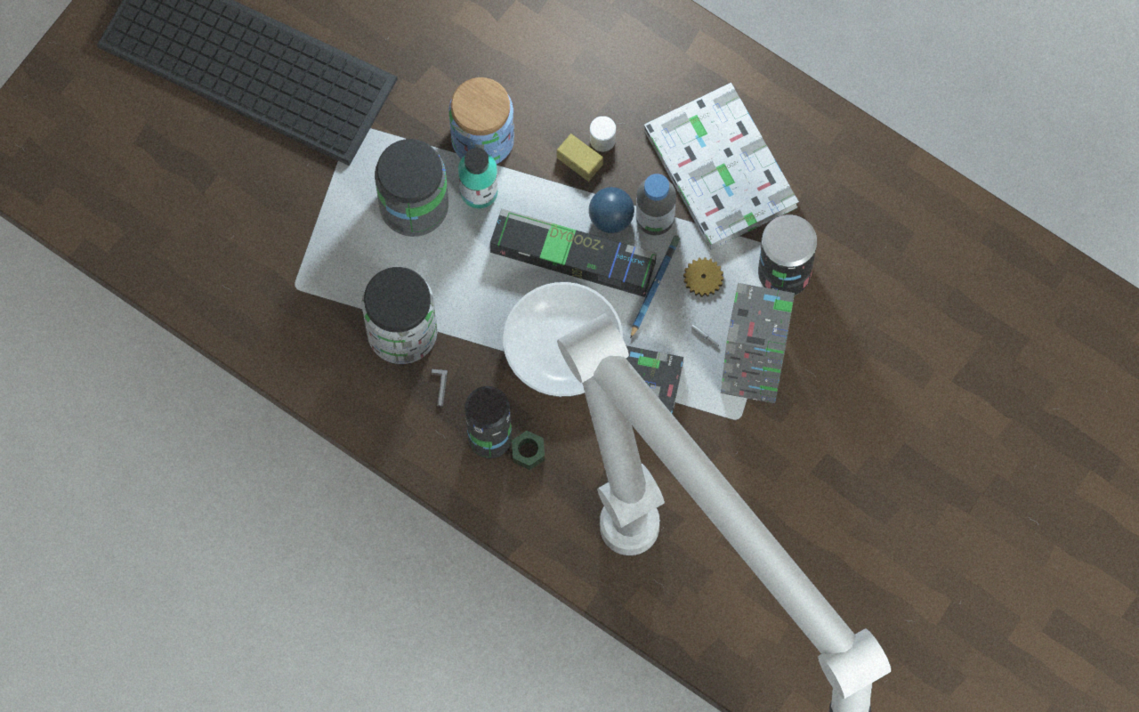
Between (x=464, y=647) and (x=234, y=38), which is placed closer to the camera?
(x=234, y=38)

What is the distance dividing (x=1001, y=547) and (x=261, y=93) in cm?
107.7

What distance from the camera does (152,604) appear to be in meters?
5.075

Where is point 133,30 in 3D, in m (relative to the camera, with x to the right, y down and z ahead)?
(-0.548, -0.409, 4.545)

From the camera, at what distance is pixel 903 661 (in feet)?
14.136

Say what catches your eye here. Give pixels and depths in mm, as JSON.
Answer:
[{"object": "bowl", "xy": [543, 330], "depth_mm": 4434}, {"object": "jar", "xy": [411, 188], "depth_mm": 4361}]

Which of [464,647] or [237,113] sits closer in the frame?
[237,113]

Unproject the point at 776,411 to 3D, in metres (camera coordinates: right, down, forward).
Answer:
(0.252, 0.068, 4.405)

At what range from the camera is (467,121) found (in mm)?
4398

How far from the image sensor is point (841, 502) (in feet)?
14.336

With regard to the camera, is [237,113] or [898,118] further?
[898,118]

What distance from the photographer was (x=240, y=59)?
4.533 meters

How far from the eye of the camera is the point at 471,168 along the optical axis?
4.387 meters

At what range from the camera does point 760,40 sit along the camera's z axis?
533.3cm

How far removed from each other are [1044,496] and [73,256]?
4.025ft

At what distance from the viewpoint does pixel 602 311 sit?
14.520 ft

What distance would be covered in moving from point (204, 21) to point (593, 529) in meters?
0.819

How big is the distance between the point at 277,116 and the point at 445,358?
378 millimetres
